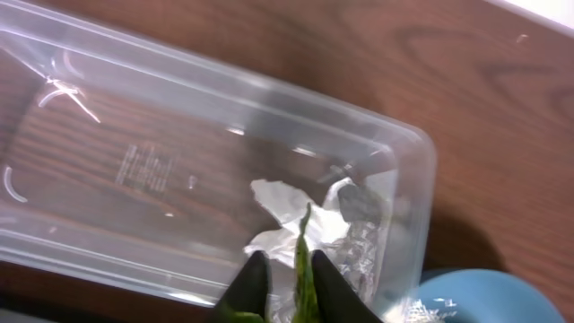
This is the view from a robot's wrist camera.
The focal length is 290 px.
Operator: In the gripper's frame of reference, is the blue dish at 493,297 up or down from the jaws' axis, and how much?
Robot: 139 mm down.
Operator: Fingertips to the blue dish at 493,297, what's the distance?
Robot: 245 mm.
